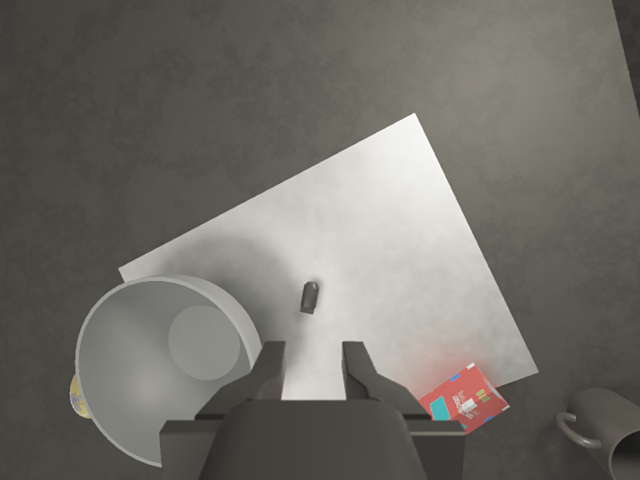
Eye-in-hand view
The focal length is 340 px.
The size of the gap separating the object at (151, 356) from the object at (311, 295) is 6.6 cm.
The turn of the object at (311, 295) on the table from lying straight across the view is 80 deg.
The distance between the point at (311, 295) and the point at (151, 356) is 27.3 cm.
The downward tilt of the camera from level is 80 deg.
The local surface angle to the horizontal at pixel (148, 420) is 68 deg.
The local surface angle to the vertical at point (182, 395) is 47 deg.
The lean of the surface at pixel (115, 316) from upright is 17 deg.
